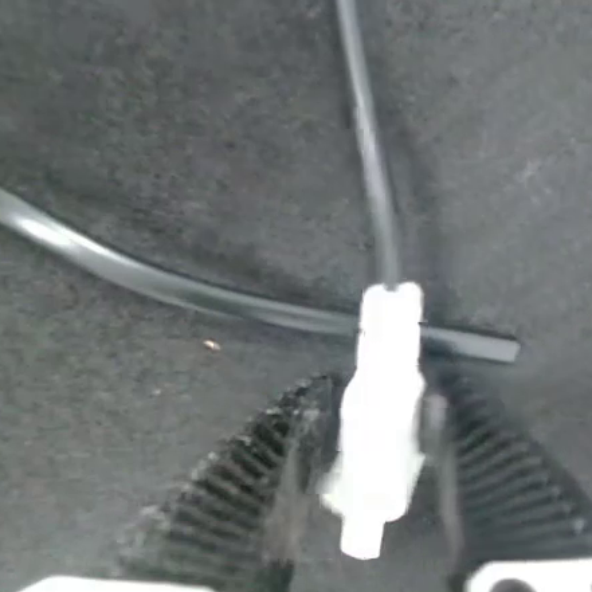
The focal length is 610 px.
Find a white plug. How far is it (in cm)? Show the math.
Position in the image: (368, 486)
Edge pixels: (354, 556), (413, 283)
Apparent size = √((413 − 354)² + (556 − 283)²) = 279 px
Real size ≈ 5.5 cm
Depth = focal length × real size / apparent size = 610 × 5.5 / 279 = 12.0 cm
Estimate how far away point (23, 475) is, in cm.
12.4
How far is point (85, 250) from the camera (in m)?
0.11
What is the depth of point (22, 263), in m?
0.11
